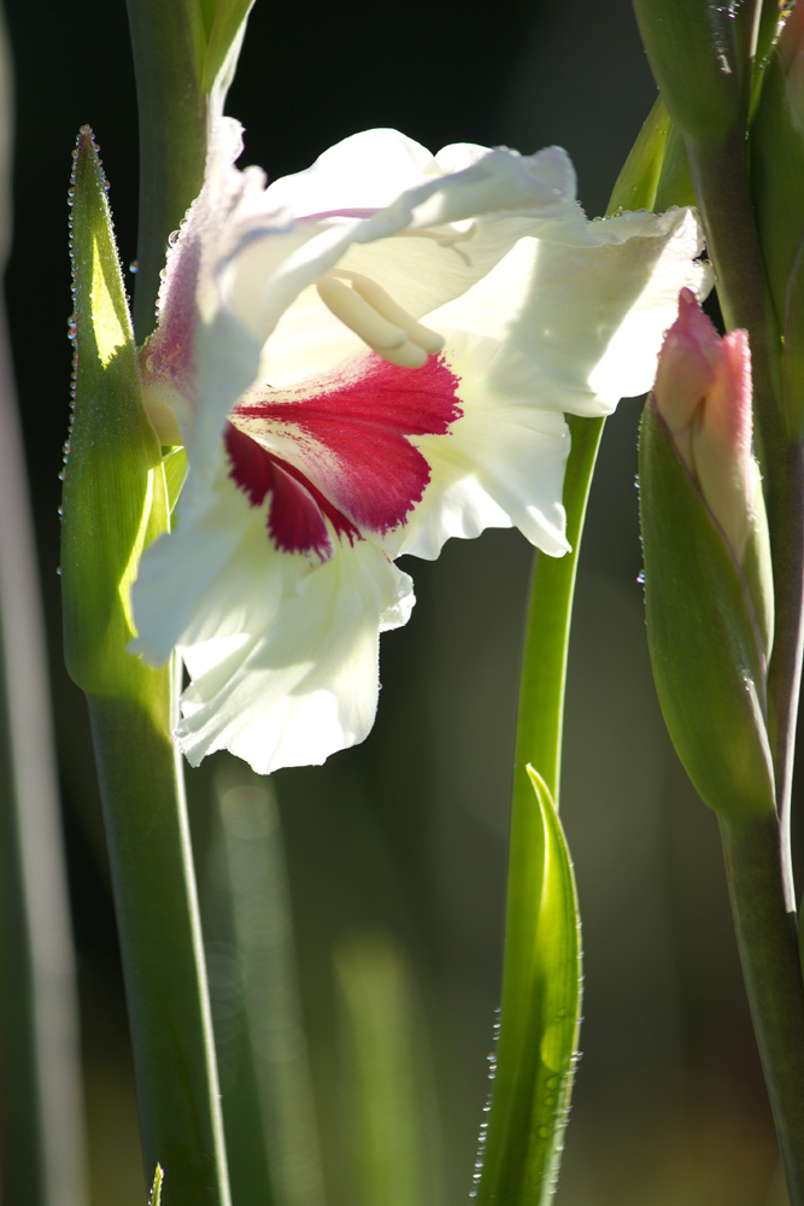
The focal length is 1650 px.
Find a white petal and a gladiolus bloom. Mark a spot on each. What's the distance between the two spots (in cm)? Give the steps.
White petal: at (588, 304), depth ≈ 16.3 cm
Gladiolus bloom: at (369, 404), depth ≈ 16.2 cm
Gap across the image ≈ 2.4 cm
Depth gap = 16.3 - 16.2 = 0.1 cm
Total distance = √(gap across the image² + depth gap²) = √(2.4² + 0.1²) = 2.4 cm
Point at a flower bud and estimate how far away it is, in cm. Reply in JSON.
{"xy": [708, 565], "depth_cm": 15.1}
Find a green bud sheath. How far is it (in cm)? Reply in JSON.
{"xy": [105, 460], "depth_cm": 14.3}
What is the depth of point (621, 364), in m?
0.16
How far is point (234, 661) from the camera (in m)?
0.15
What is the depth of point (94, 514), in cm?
14.3
